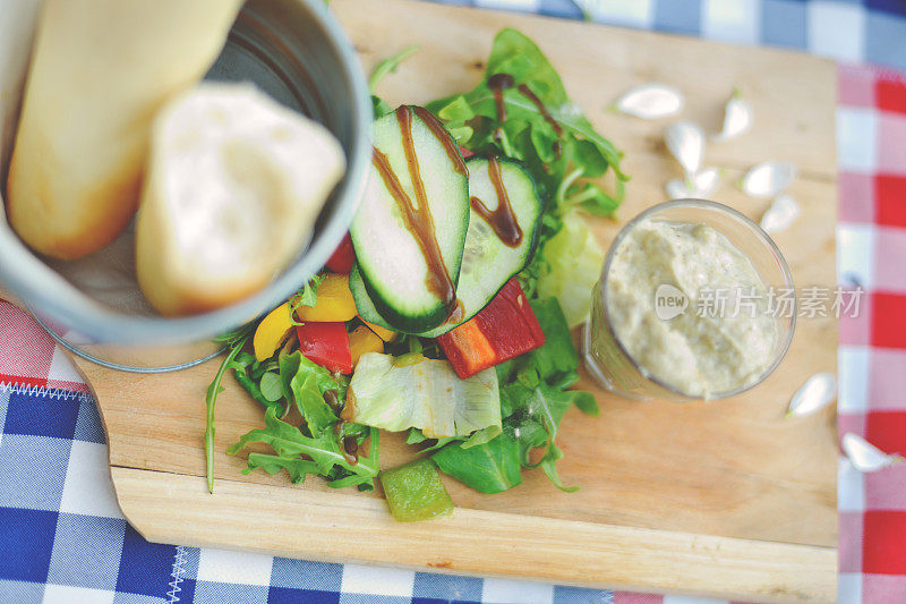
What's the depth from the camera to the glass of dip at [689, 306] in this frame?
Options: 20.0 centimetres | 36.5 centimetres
36.5 centimetres
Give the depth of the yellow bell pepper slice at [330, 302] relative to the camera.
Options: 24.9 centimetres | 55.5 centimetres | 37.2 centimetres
37.2 centimetres
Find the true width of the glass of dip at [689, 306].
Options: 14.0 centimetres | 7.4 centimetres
7.4 centimetres
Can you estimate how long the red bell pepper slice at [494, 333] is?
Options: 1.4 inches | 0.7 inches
1.4 inches
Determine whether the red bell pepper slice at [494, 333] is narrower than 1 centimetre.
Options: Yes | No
No
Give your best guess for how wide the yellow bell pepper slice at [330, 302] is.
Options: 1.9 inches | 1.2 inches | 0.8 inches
0.8 inches
